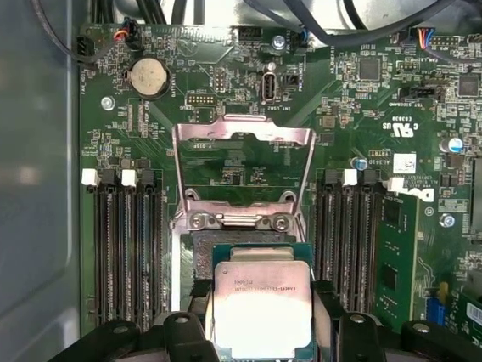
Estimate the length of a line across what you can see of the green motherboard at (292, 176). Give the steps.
Physical size ≈ 20.8 cm
Opposite edges: (101, 179), (474, 175)
Apparent size = sqrt((474 - 101)^2 + (179 - 175)^2) = 373 px
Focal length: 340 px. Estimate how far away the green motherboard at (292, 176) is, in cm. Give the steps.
Distance = focal length * physical size / apparent size = 340 * 20.8 / 373 = 19.0 cm
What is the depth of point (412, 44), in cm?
19.0
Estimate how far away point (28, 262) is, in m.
0.149
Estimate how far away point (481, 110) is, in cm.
19.2
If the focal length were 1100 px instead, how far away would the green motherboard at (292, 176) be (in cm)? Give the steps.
Distance = focal length * physical size / apparent size = 1100 * 20.8 / 373 = 61.3 cm
